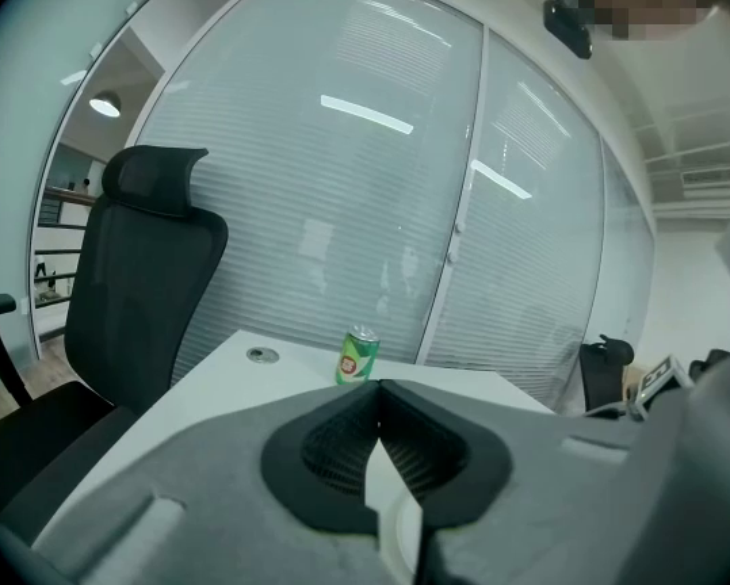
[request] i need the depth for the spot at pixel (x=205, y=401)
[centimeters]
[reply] 22.5
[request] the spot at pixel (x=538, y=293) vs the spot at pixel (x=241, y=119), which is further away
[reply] spot at pixel (x=538, y=293)
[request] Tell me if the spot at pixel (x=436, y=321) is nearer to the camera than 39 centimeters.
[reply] No
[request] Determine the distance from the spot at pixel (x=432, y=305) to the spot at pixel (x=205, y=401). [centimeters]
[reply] 57.1
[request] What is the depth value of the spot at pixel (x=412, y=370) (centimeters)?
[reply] 50.8
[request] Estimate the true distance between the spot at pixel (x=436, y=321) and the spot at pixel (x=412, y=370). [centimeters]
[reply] 17.4
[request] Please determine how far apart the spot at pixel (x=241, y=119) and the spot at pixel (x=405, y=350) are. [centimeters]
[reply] 84.7
